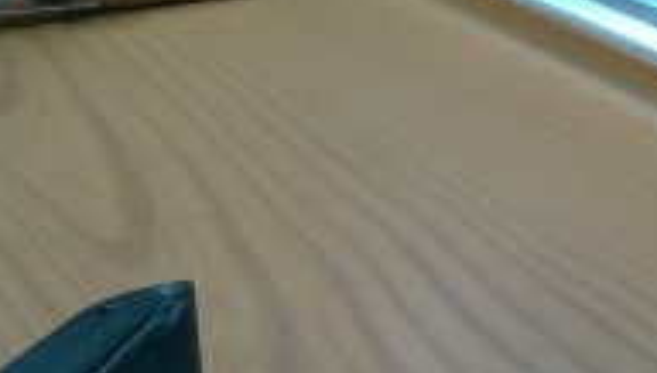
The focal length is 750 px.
Straight-line distance, the surface at x=467, y=142 to the surface at x=135, y=56: 5.2in.
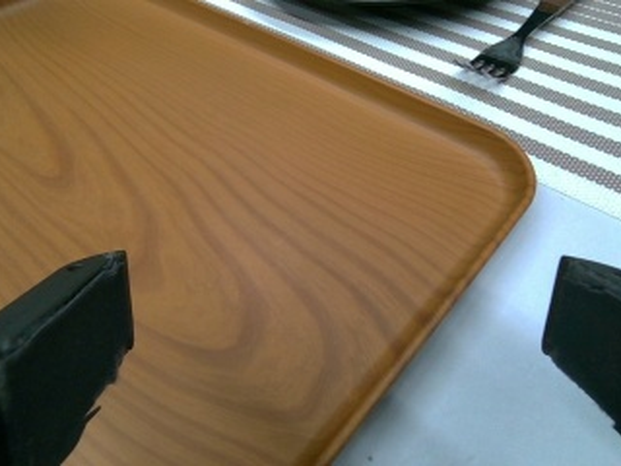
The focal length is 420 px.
Straight-line distance, the surface at x=290, y=158 to the surface at x=130, y=171: 2.9in.
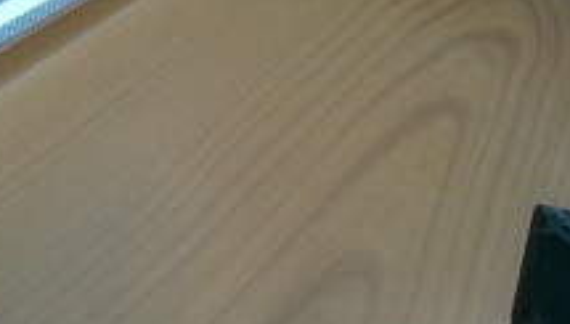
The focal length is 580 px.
Straight-line distance, the surface at x=330, y=213 to the surface at x=19, y=73: 4.7in.
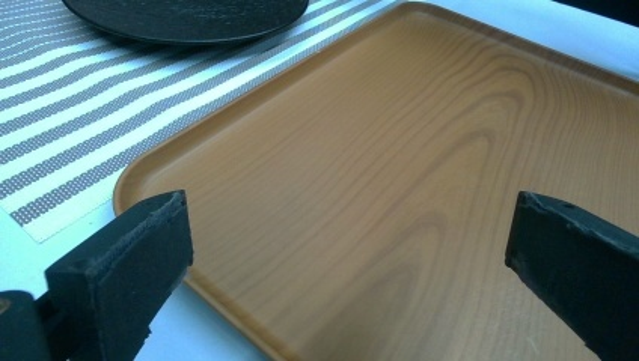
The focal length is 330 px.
Straight-line distance, the surface at x=178, y=158 to the surface at x=562, y=66: 14.2in.
